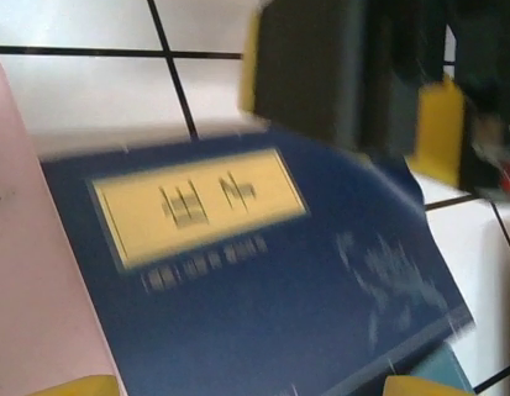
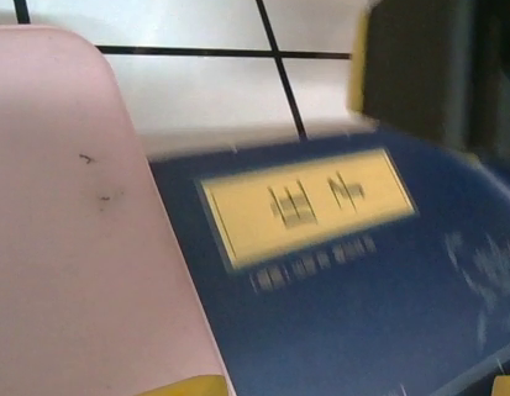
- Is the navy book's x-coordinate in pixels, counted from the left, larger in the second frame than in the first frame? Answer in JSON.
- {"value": "yes"}
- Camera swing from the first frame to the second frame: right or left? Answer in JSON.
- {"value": "left"}
